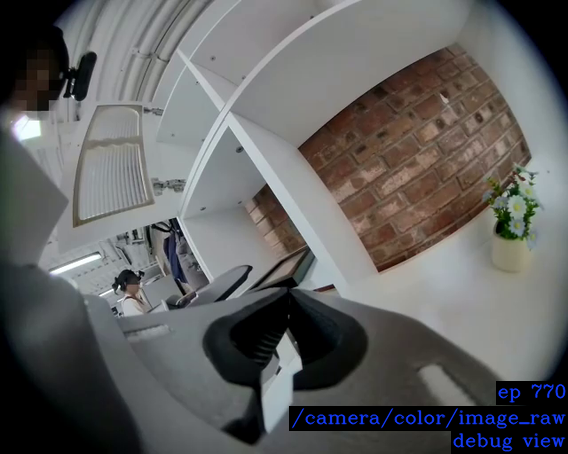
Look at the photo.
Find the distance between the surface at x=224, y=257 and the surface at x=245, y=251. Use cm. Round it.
My estimate is 7 cm.
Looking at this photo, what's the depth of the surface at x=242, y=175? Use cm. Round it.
The depth is 30 cm.
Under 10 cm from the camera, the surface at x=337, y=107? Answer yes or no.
No.
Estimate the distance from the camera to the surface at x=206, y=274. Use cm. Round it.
29 cm from the camera.
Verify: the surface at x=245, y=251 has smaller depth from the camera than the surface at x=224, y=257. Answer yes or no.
No.
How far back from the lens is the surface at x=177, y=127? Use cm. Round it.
Depth: 34 cm.
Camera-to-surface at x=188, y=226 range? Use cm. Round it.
30 cm or so.
